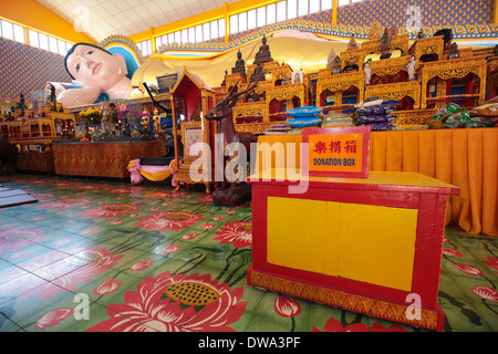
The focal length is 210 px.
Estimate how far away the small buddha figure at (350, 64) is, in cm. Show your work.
Opposite edges: (351, 56), (351, 71)
Physical size ~ 26.6 cm
Size in pixels = 71 - 56 = 15 px
Depth = focal length * physical size / size in pixels = 210 * 26.6 / 15 = 372.4 cm
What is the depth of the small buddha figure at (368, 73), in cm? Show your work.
Opposite edges: (367, 62), (368, 84)
Physical size ~ 35.3 cm
Size in pixels = sqrt((368 - 367)**2 + (84 - 62)**2) = 22 px
Depth = focal length * physical size / size in pixels = 210 * 35.3 / 22 = 337.0 cm
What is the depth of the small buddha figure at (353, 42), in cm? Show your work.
Opposite edges: (352, 33), (352, 49)
Physical size ~ 29.3 cm
Size in pixels = 49 - 33 = 16 px
Depth = focal length * physical size / size in pixels = 210 * 29.3 / 16 = 384.6 cm
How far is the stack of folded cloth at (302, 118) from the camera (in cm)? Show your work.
Opposite edges: (286, 122), (321, 119)
Physical size ~ 36.9 cm
Size in pixels = sqrt((321 - 286)**2 + (122 - 119)**2) = 35 px
Depth = focal length * physical size / size in pixels = 210 * 36.9 / 35 = 221.4 cm
